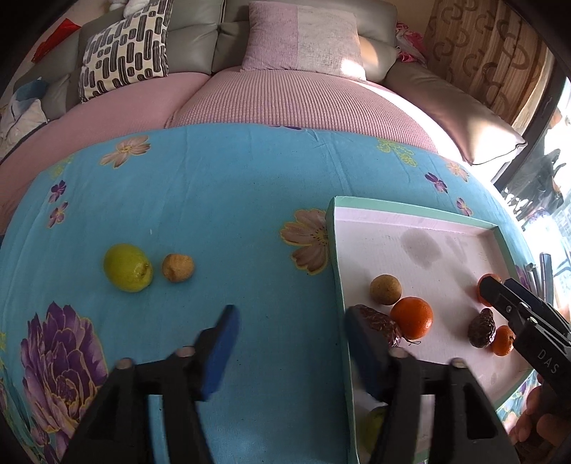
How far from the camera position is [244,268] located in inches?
6.84

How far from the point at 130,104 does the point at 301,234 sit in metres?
0.547

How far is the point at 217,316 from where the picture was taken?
5.89 inches

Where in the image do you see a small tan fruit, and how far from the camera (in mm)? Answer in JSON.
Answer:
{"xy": [177, 268], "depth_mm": 149}

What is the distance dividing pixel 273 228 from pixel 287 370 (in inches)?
4.74

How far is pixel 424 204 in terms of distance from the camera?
9.78 inches

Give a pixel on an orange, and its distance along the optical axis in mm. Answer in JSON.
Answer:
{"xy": [411, 318], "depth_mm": 135}

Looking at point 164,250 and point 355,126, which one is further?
point 355,126

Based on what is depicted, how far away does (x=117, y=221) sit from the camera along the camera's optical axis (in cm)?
17.6

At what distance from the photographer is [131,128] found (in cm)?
30.0

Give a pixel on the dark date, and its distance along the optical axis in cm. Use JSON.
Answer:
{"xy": [380, 321], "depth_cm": 13.4}

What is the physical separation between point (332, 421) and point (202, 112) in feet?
1.547

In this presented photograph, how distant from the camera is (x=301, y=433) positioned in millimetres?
113

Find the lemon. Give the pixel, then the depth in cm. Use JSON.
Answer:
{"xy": [127, 268], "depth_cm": 13.1}

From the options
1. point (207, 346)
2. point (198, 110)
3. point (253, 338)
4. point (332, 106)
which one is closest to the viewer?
point (207, 346)

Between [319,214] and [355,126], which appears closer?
[319,214]

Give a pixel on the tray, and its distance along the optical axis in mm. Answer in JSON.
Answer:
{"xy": [410, 209], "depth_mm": 203}

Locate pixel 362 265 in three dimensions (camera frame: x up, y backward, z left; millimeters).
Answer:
(-12, -185, -64)

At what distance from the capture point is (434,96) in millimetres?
474

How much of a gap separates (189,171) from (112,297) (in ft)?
0.521

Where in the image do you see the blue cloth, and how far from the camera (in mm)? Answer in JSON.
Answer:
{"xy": [221, 200], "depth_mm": 206}

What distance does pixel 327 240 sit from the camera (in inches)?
7.85

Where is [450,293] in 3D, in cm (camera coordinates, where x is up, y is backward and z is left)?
(-4.4, -18.2, -17.0)
